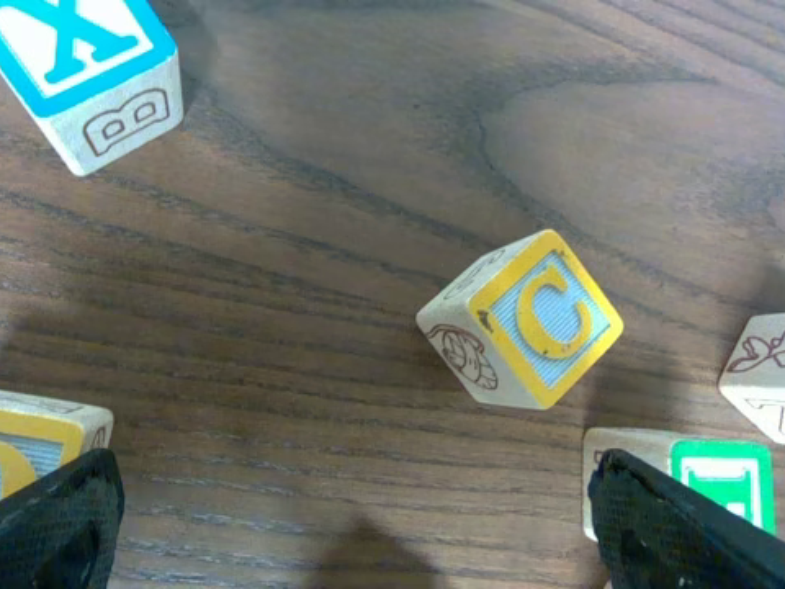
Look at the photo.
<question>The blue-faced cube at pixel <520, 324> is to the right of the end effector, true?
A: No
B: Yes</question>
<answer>B</answer>
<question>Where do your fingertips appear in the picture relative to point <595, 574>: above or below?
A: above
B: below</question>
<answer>A</answer>
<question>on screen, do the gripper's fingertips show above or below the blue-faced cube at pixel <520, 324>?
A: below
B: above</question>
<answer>A</answer>
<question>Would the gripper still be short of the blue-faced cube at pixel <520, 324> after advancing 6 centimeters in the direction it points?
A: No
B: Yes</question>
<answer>A</answer>
